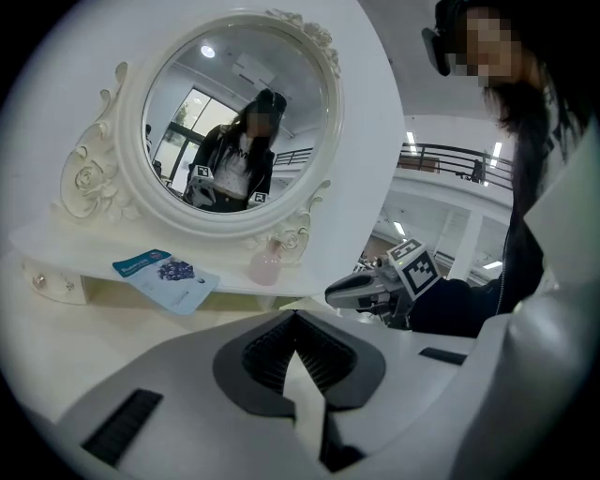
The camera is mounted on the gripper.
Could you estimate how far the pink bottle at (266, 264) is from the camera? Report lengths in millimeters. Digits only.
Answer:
310
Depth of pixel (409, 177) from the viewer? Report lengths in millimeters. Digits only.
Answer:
2145
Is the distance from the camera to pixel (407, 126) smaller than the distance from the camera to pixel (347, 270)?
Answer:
No
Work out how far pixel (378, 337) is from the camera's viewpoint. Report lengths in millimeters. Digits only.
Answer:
53
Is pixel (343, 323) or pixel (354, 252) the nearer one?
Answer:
pixel (343, 323)
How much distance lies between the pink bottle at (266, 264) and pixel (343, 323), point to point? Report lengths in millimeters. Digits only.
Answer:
257
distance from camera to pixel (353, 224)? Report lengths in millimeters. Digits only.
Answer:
688
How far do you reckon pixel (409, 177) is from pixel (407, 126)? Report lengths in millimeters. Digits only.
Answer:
2996
